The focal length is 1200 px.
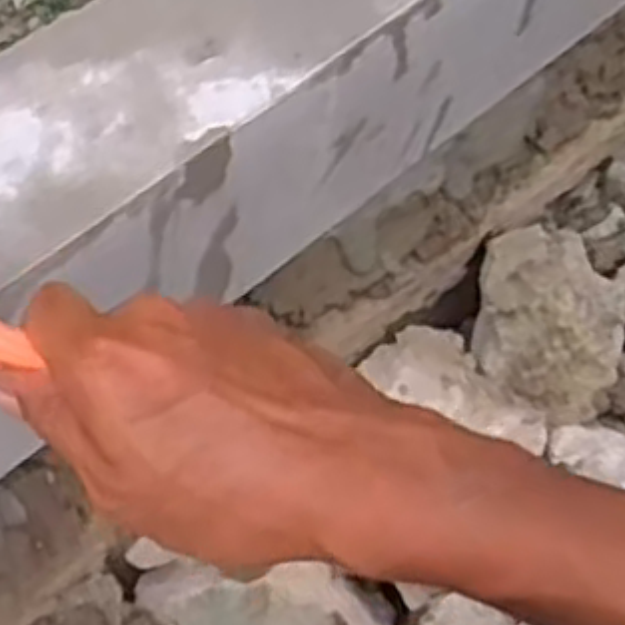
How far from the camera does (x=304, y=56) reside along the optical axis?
1.752ft

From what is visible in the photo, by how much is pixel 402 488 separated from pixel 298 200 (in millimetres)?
299

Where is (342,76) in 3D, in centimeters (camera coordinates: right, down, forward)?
(1.4, -11.1, 56.0)

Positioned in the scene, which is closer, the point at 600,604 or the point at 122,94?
the point at 600,604

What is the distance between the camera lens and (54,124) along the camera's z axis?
50.9cm

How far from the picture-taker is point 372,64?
57.2 cm

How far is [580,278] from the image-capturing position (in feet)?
2.640

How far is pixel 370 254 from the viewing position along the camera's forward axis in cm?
74.9

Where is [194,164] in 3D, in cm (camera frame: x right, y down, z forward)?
(-5.1, -6.4, 51.8)

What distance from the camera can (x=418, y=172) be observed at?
74.5 centimetres

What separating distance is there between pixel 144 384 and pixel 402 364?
388 millimetres

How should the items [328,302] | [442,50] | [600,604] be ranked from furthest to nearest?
[328,302]
[442,50]
[600,604]

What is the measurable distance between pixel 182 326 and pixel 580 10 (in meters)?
0.451

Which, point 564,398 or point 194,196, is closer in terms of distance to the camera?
point 194,196

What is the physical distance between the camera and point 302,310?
74.3 cm

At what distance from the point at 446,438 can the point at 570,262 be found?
1.469ft

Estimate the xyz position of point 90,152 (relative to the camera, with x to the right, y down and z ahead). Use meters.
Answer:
(-0.094, -0.068, 0.503)

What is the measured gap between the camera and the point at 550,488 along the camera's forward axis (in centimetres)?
36.9

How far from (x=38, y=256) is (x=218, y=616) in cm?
36.3

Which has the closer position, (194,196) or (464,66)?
(194,196)

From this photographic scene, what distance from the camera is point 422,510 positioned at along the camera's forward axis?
1.199ft

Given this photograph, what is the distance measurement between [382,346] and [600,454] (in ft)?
0.527

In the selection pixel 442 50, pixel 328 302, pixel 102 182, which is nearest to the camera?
pixel 102 182
